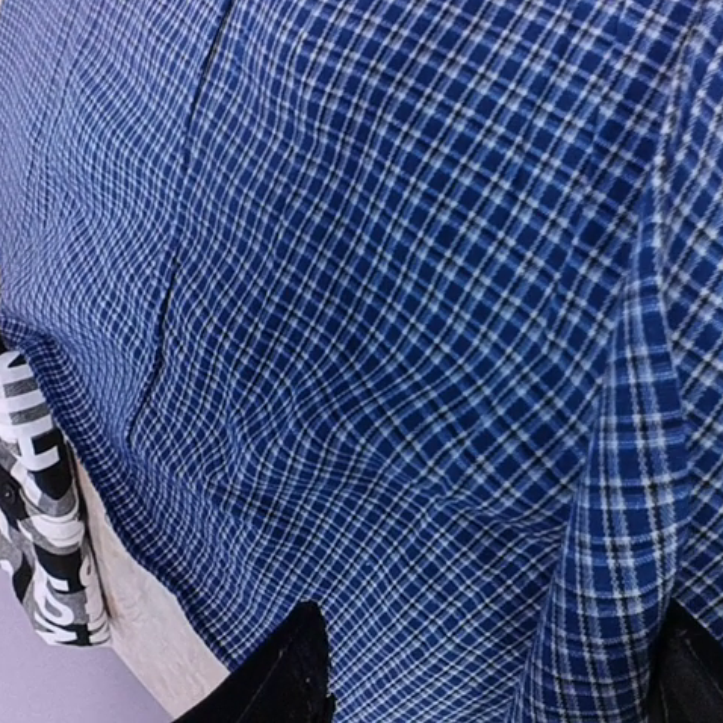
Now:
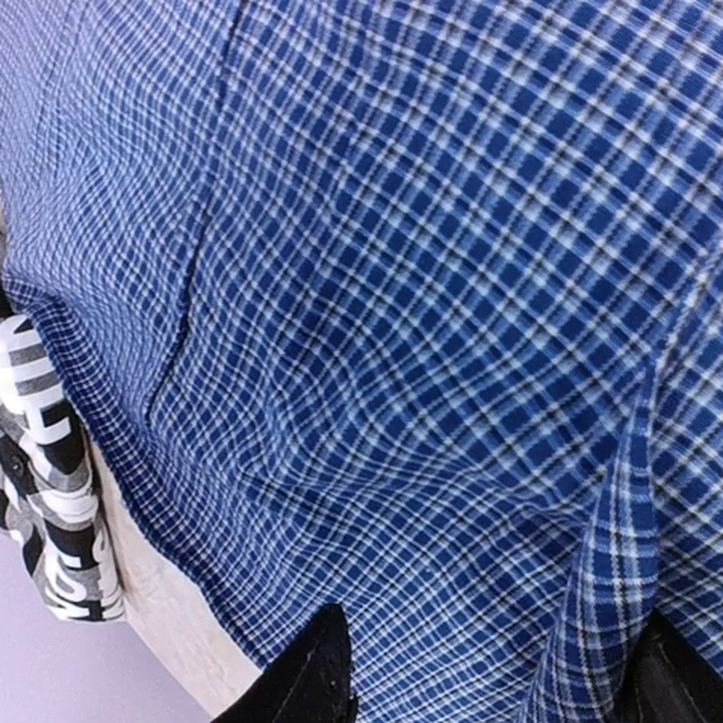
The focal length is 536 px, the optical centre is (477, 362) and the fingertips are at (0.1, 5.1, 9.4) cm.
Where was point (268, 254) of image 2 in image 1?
[225, 294]
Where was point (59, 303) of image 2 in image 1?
[49, 341]
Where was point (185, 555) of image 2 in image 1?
[163, 567]
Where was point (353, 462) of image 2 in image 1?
[293, 464]
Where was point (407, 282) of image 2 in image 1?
[334, 313]
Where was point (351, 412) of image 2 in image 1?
[291, 422]
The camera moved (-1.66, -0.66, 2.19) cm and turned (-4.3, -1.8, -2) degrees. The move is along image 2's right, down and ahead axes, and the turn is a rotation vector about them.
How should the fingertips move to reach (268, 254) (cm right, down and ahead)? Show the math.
Match in image 1: (225, 294)
Lens distortion: too large to triangulate
Depth by eye ≈ 11.6 cm
Right of the camera ≈ -4.9 cm
Down from the camera ≈ -2.5 cm
From the fingertips = (right, down, depth) - fingertips = (-4.9, -2.5, 11.6) - (0.1, 5.1, 9.4) = (-5.0, -7.6, 2.2) cm
Between the fingers? no
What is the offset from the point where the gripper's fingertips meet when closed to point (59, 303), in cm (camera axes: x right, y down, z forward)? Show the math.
Match in image 1: (49, 341)
Lens distortion: too large to triangulate
Depth by eye ≈ 17.4 cm
Right of the camera ≈ -17.4 cm
Down from the camera ≈ -2.5 cm
From the fingertips = (right, down, depth) - fingertips = (-17.4, -2.5, 17.4) - (0.1, 5.1, 9.4) = (-17.5, -7.6, 8.0) cm
Between the fingers? no
